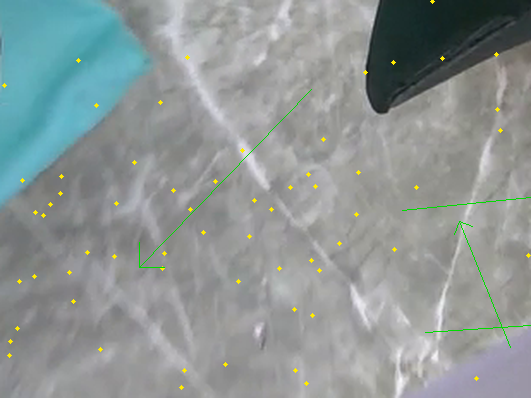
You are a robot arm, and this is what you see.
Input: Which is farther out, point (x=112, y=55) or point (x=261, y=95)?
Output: Point (x=261, y=95).
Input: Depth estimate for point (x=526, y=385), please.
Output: 411 millimeters.
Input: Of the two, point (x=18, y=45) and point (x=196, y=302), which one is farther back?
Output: Point (x=196, y=302).
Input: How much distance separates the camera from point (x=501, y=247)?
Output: 419 millimeters.
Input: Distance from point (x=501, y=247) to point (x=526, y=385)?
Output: 78 millimeters.
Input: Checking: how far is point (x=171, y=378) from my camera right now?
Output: 379 millimeters.
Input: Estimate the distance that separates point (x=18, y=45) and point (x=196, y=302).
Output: 167 millimeters.
